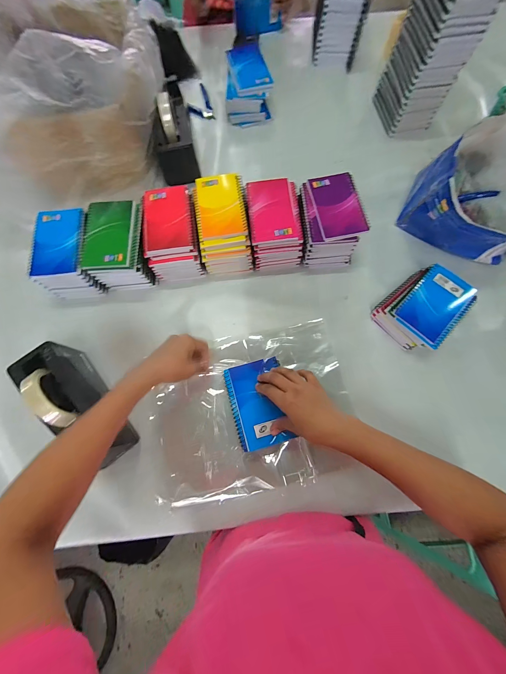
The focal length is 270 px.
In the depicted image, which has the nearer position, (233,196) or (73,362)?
(73,362)

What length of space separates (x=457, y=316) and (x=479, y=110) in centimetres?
58.2

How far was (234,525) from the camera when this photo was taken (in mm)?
441

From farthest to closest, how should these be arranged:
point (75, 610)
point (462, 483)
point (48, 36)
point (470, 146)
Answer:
point (75, 610), point (470, 146), point (48, 36), point (462, 483)

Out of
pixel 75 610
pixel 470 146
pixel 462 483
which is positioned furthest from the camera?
pixel 75 610

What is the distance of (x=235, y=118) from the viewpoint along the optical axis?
642 millimetres

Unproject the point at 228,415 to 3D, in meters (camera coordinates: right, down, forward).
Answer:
(-0.040, 0.130, 0.442)

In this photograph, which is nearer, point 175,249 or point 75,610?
point 175,249

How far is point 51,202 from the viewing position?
20.79 inches

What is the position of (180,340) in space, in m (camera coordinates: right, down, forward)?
(-0.105, 0.006, 0.387)

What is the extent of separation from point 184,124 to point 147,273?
32.4 cm

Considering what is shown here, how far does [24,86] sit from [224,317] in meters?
0.460

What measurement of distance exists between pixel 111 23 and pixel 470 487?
99.3 cm

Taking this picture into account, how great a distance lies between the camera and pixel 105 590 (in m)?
1.152

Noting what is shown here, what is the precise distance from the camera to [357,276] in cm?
52.1

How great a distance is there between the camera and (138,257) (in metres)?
0.472

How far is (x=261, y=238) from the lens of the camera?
1.555 ft

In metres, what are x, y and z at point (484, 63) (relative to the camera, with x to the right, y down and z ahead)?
(0.627, -0.740, 0.724)

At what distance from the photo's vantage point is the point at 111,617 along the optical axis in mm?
1133

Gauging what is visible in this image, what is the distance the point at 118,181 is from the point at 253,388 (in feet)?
1.524

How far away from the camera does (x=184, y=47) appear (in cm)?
73.6

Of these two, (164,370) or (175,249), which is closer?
(164,370)

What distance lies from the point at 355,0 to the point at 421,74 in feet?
0.908
